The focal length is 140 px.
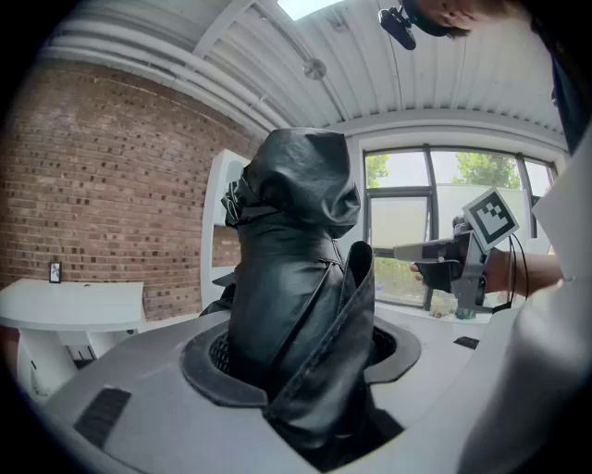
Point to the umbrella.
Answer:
[294, 279]

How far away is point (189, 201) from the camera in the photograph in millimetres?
1064

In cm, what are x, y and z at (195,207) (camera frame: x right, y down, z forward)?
(-97.7, -26.0, 112.3)

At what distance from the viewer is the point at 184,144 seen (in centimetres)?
93.5

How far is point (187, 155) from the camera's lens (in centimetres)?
97.7

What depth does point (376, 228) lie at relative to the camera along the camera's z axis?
179.1 cm

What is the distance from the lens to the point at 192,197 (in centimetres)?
109.1

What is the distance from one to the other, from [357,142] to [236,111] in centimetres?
158.8

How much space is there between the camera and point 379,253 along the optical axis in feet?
5.608

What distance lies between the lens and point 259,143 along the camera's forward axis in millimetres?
1669

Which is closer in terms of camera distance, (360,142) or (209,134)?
(209,134)

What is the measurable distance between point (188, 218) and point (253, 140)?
4.222 ft

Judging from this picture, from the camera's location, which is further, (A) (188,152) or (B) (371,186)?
(B) (371,186)

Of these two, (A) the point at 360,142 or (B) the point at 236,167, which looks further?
(A) the point at 360,142

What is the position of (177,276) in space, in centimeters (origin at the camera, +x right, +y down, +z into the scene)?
(-110.4, 36.8, 99.5)

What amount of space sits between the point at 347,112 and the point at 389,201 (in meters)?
1.359

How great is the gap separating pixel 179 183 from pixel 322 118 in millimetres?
1965

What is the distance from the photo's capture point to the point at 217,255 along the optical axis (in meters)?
1.339
